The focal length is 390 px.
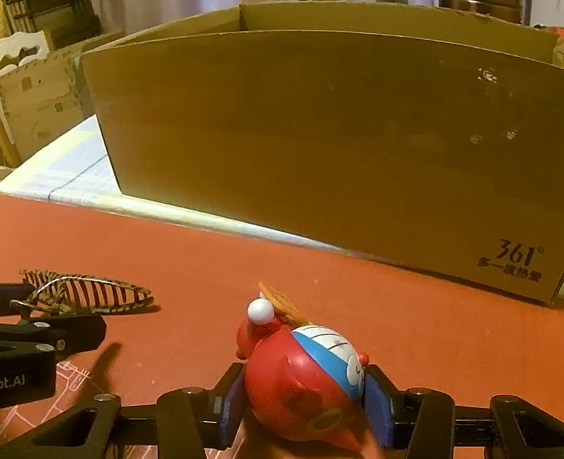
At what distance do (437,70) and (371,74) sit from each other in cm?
3.0

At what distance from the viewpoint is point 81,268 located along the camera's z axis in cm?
25.0

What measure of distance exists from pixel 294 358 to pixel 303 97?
0.129 metres

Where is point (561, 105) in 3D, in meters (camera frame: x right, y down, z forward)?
(0.113, -0.055, 0.130)

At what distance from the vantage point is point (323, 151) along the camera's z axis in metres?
0.205

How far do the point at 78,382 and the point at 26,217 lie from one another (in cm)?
21.9

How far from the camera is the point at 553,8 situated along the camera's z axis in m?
0.727

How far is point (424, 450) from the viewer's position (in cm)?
6.3

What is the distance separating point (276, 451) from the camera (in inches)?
5.58

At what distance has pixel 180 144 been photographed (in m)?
0.252

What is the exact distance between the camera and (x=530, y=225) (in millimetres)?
167

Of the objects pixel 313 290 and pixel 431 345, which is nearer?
pixel 431 345

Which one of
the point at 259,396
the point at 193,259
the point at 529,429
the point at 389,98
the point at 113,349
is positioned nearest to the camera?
the point at 529,429

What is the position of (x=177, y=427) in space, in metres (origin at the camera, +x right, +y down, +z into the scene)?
(-0.022, 0.040, 0.074)

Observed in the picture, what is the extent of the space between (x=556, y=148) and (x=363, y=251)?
12.6cm

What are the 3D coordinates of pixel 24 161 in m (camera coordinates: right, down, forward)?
(-0.900, -0.264, 1.176)

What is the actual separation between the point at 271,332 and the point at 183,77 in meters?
0.160

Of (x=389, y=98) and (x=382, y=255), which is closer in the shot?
(x=389, y=98)

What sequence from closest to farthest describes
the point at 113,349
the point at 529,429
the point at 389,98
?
the point at 529,429 < the point at 389,98 < the point at 113,349

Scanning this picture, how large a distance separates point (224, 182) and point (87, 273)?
110 mm

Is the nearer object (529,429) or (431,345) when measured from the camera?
(529,429)

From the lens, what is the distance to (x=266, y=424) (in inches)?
4.62

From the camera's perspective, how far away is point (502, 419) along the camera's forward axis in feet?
0.226
